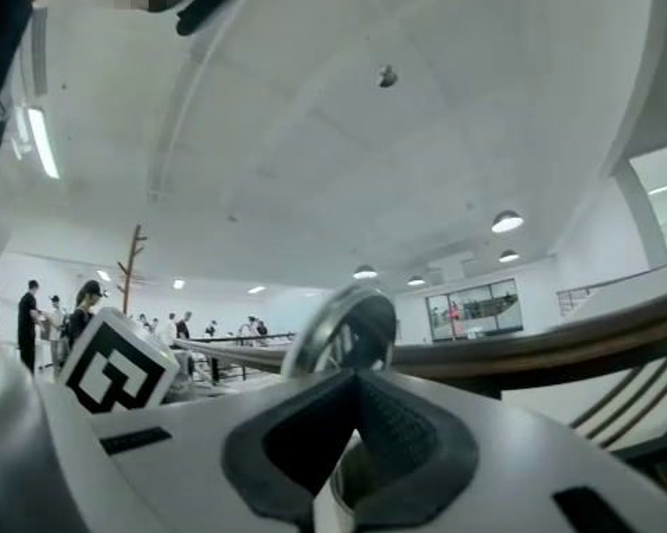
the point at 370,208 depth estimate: 13.5 feet
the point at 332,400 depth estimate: 0.3 feet
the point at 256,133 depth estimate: 8.3 feet
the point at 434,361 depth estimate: 0.9 feet
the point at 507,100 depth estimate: 5.7 feet
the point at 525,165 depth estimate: 8.5 feet
